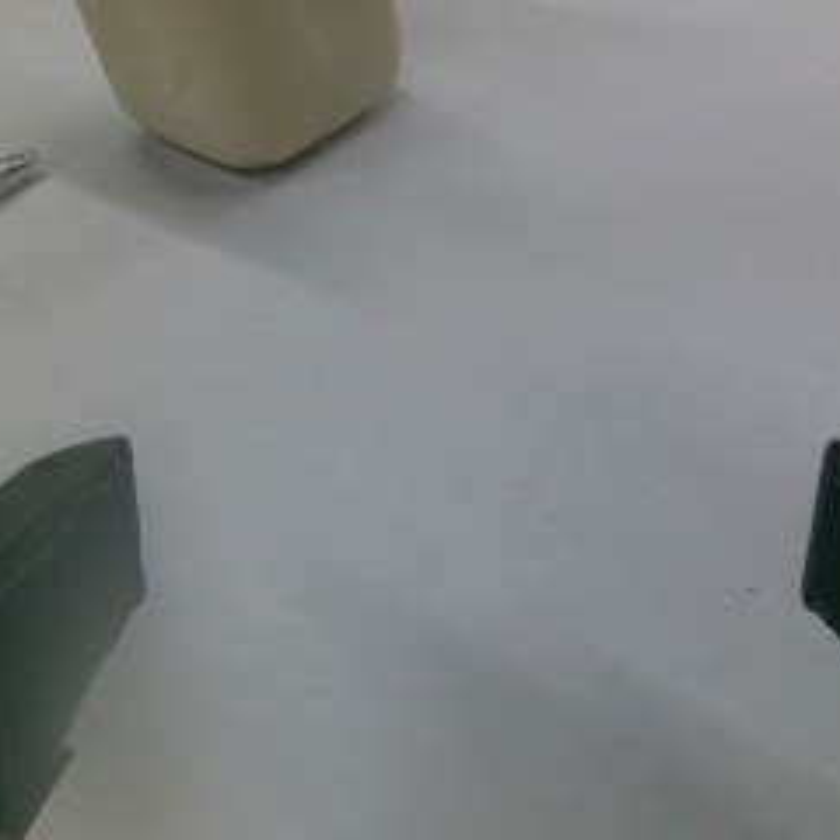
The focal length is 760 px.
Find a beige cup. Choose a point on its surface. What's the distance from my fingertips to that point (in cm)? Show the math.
Where the fingertips would meet: at (461, 463), depth ≈ 11.2 cm
Beige cup: at (239, 75), depth ≈ 21.3 cm
Forward = object depth - fingertip depth = 21.3 - 11.2 = 10.1 cm
Right of the fingertips ≈ -5.4 cm
Down from the fingertips ≈ -10.3 cm
Distance = √(forward² + right² + down²) = √(10.1² + (-5.4)² + (-10.3)²) = 15.4 cm
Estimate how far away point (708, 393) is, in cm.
17.0
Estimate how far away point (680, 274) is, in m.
0.196
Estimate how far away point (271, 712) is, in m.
0.134
